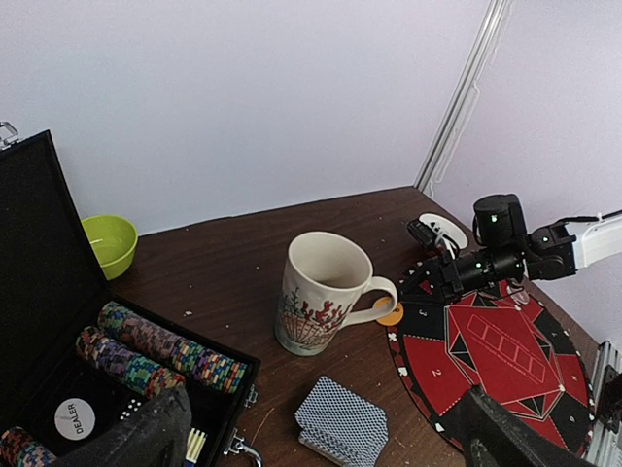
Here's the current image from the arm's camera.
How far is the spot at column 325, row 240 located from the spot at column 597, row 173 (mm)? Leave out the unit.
696
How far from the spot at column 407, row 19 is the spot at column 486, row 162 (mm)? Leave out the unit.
453
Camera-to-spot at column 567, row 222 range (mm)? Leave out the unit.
389
